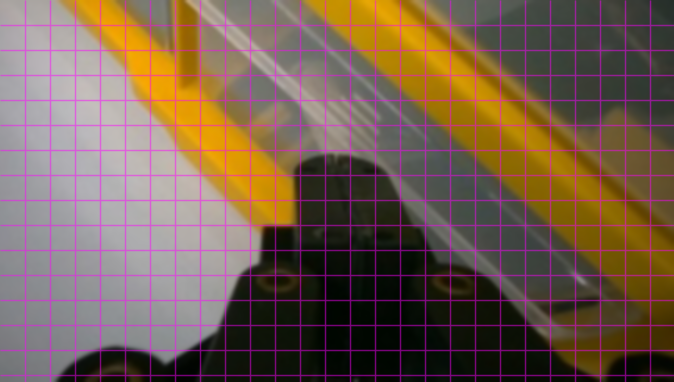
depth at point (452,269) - 3.1 inches.
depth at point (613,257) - 3.4 inches.
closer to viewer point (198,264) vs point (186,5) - Point (186,5).
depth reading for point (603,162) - 3.2 inches.
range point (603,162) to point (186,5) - 4.2 inches.
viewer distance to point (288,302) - 2.8 inches.
